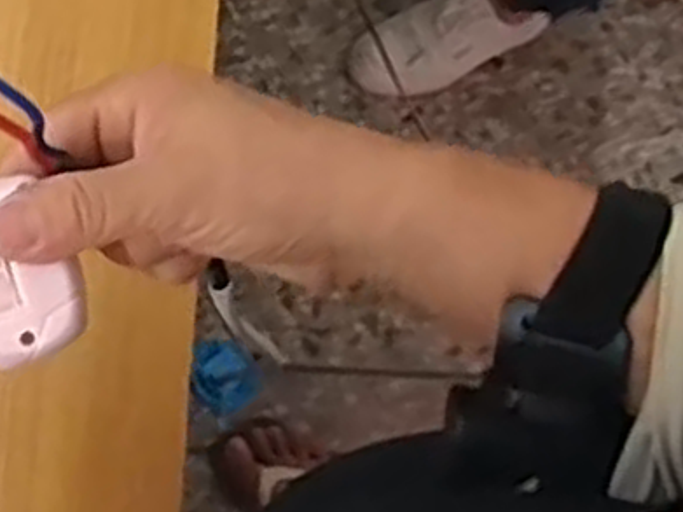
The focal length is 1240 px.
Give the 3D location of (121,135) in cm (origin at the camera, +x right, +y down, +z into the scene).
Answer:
(-6.4, -3.5, 35.8)

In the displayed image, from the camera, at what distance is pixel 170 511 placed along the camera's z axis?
51.6cm

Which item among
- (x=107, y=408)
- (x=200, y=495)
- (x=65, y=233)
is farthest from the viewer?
(x=200, y=495)

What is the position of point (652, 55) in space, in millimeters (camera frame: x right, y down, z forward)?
(312, -205, 1297)

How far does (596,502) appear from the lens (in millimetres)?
405

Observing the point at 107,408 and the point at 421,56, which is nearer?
the point at 107,408

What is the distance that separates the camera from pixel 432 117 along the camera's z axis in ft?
4.188

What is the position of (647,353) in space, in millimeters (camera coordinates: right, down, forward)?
(84, 27, 361)

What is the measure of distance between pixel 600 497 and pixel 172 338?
0.635 ft

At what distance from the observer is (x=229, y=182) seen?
342 millimetres

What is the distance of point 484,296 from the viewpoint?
0.366 metres

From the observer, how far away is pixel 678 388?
1.181 feet

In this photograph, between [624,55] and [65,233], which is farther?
[624,55]

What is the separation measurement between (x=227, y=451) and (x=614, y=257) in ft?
2.902

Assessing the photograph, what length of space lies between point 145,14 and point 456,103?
752 mm

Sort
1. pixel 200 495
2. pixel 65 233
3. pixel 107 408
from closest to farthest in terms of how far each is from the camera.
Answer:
1. pixel 65 233
2. pixel 107 408
3. pixel 200 495

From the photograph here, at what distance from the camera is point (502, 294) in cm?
36.5

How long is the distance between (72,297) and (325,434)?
34.63 inches

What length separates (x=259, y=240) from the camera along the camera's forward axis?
35.0 cm

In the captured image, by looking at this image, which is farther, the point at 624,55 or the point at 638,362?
the point at 624,55

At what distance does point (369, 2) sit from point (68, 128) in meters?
0.952

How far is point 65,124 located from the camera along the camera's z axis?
1.168 feet
